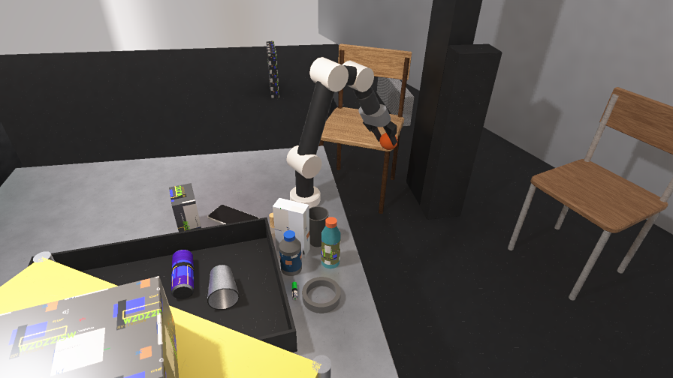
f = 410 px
Question: camera to the cup at pixel [317, 224] distance pls
Answer: It's roughly 1140 millimetres from the lens.

Question: How far off is the can at pixel [182, 274] from whoever took this picture?
Answer: 1029 millimetres from the camera.

Question: Tell me how far into the scene the point at [254, 295] sits, measured from the camera.
Answer: 1046 millimetres from the camera.

Question: Given 770 millimetres, is the point at [146, 258] nearer the camera than that? Write 1 for yes and 0 for no.
Answer: 0

Question: From this vantage point, how far off is the point at [434, 151]?
Answer: 2216 millimetres or so.

Question: Report the depth value at the point at [86, 256].
Answer: Maybe 1080 millimetres.

Question: Range to the point at [8, 336]?
Answer: Somewhere near 290 millimetres.

